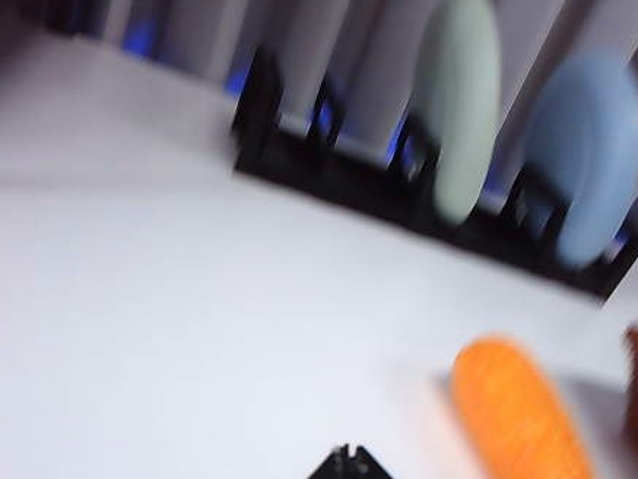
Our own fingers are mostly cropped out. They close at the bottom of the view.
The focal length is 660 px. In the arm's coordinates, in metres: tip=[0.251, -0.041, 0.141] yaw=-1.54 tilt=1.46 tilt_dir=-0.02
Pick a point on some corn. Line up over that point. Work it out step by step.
Corn: pixel (524, 440)
Spot straight below the gripper: below the image
Offset right in the image ≈ 0.127 m
Offset up in the image ≈ 0.163 m
Image right, in the arm's axes = (cos(yaw), sin(yaw)) = (cos(-1.54), sin(-1.54)) = (0.031, -1.000)
Image up, in the arm's axes = (-sin(yaw), cos(yaw)) = (1.000, 0.031)
Move = offset right × image right + offset up × image up = 0.127 × (0.031, -1.000) + 0.163 × (1.000, 0.031) = (0.167, -0.122) m
Target = tip + move = (0.251, -0.041) + (0.167, -0.122) = (0.418, -0.163) m
Distance to move = √(0.167² + (-0.122)²) = 0.207 m
Lined up before moving (within 0.02 m)? 0.207 ≥ 0.02, so no
